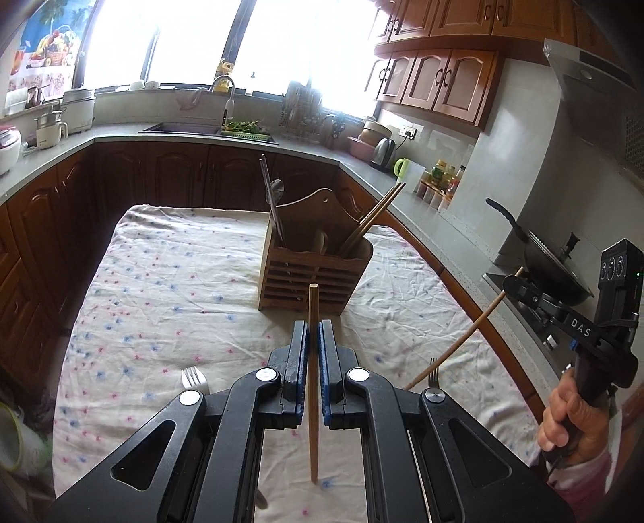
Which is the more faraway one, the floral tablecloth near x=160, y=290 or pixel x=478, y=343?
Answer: pixel x=478, y=343
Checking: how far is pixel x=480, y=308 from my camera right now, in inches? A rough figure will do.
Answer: 20 in
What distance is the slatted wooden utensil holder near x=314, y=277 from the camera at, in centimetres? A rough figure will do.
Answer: 35 cm
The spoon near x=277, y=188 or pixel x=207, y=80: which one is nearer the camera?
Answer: the spoon near x=277, y=188
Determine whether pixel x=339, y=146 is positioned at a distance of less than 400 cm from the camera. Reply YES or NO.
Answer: YES
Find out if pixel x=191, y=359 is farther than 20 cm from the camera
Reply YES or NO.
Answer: YES
